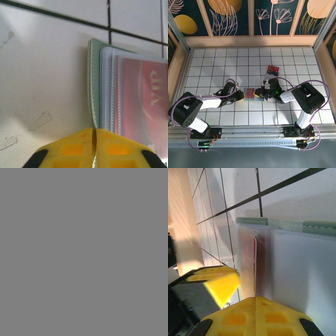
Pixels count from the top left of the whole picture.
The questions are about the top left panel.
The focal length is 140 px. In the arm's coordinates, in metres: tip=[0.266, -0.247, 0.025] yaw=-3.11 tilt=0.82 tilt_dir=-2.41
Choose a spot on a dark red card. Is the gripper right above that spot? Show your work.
Dark red card: at (145, 101)
Going straight down, the gripper lands at: (80, 129)
Offset right in the image ~ 0.045 m
Offset up in the image ~ 0.021 m
Image right, in the arm's axes = (cos(yaw), sin(yaw)) = (cos(-3.11), sin(-3.11)) = (-1.000, -0.032)
Image up, in the arm's axes = (-sin(yaw), cos(yaw)) = (0.032, -1.000)
Move = offset right * image right + offset up * image up = 0.045 * (-1.000, -0.032) + 0.021 * (0.032, -1.000) = (-0.044, -0.022) m
New position = tip + move = (0.266, -0.247) + (-0.044, -0.022) = (0.222, -0.269) m
Length of the move = sqrt((-0.044)**2 + (-0.022)**2) = 0.049 m
Lined up (within 0.02 m)? 0.049 >= 0.02, so no
